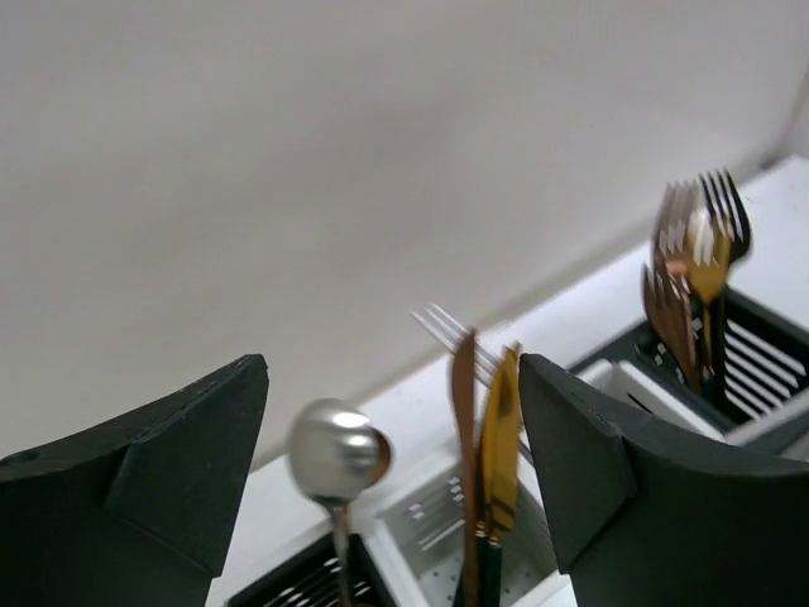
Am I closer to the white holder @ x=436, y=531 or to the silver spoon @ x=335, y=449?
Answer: the silver spoon
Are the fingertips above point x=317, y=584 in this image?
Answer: yes
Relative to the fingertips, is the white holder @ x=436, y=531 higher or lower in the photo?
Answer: lower
